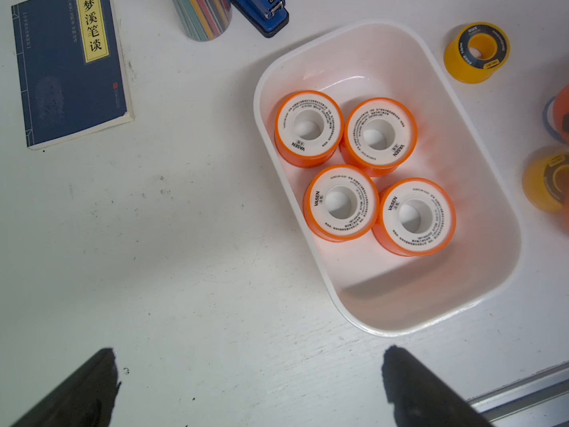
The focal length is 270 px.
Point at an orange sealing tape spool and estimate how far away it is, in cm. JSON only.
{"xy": [309, 117], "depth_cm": 28.5}
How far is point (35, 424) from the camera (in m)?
0.064
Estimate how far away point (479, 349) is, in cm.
26.0
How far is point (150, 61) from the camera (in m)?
0.328
